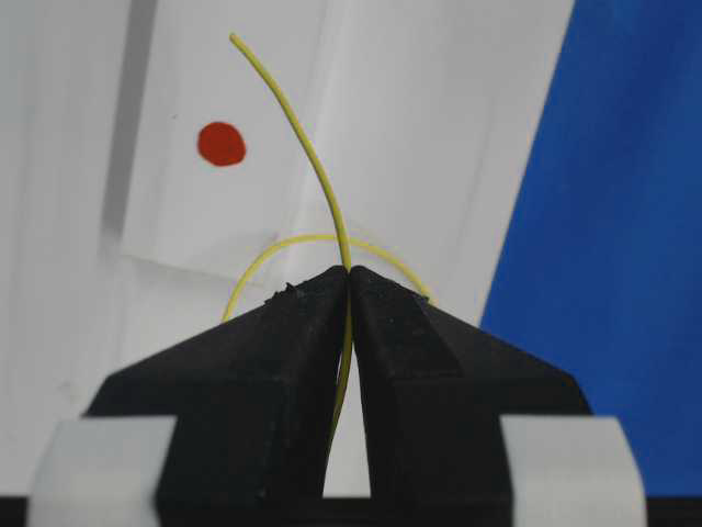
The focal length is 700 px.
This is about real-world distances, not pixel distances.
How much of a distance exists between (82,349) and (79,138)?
0.09 meters

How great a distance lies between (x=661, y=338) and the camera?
0.987ft

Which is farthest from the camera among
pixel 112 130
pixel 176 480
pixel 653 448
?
pixel 653 448

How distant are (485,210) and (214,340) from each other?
204 mm

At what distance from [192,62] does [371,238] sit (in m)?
0.10

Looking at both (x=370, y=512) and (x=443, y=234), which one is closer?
(x=370, y=512)

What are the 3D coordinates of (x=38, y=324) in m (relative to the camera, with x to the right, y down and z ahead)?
(-0.121, 0.026, 0.281)

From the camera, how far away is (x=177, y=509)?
0.204 ft

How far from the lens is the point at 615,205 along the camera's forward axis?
0.936 ft

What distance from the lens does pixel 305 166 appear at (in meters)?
0.27

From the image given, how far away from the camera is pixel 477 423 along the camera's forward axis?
0.07 m

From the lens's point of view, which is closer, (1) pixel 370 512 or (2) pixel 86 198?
(1) pixel 370 512

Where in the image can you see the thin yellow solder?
(316, 164)

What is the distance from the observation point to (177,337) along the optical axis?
0.937 feet

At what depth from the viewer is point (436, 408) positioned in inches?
2.86

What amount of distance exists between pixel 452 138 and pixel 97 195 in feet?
0.46

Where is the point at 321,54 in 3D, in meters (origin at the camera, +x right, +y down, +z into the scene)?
(-0.006, -0.072, 0.246)

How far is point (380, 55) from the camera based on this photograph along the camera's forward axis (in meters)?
0.26
